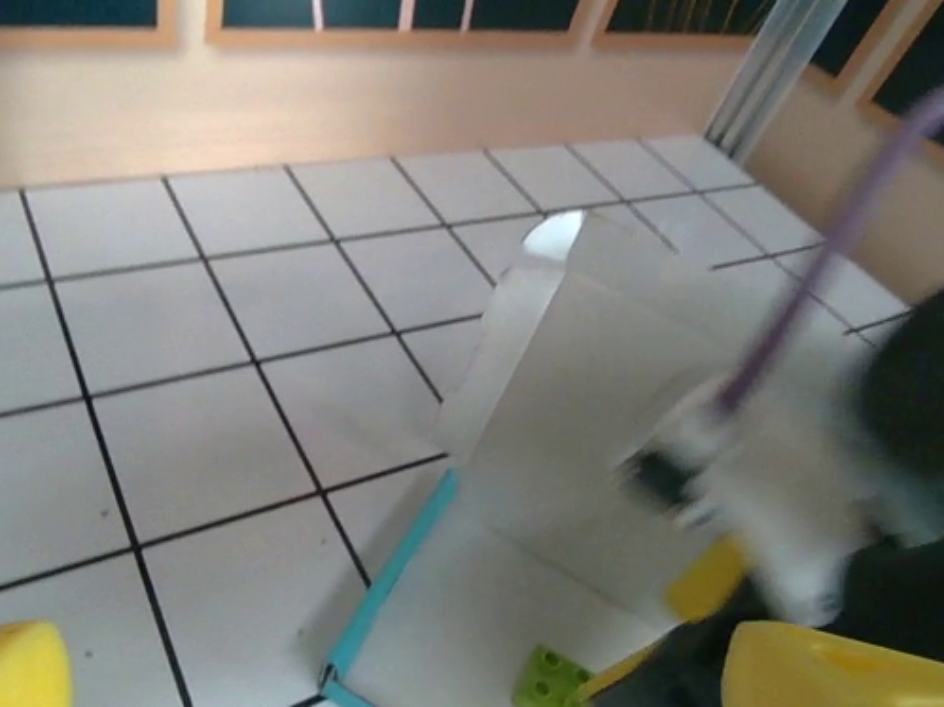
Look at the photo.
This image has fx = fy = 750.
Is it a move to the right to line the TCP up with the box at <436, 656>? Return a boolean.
true
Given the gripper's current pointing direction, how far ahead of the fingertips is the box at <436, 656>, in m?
0.195
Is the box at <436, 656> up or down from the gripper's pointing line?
down
